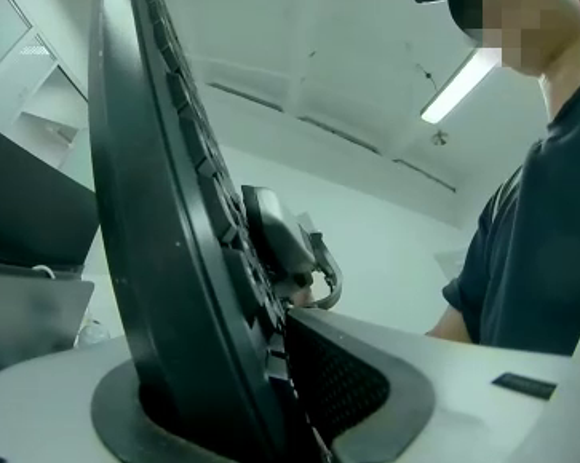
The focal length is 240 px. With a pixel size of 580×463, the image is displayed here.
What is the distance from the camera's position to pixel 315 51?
7.294ft

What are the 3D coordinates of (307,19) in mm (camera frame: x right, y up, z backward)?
(245, 2068, -1865)

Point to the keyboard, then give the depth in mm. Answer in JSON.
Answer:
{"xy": [162, 187], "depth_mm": 52}

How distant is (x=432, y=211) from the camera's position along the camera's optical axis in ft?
11.192

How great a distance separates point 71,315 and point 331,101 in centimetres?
328.7

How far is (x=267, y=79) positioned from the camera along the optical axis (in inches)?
108.77

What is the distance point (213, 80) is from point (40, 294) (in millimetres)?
3573

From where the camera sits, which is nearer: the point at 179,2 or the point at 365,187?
the point at 179,2

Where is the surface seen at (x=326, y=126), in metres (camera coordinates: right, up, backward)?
(0.555, 1.480, -3.259)

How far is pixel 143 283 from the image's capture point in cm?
4.9

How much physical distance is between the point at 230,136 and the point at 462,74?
8.580 feet

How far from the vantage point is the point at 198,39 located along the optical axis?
226.9 cm

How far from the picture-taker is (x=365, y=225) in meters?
3.063

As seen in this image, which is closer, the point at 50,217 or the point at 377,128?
the point at 50,217

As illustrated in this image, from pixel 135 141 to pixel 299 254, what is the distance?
4.93 inches

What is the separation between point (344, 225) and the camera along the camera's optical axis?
2988 millimetres

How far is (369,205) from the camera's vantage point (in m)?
3.146

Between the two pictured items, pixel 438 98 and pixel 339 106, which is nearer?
pixel 438 98
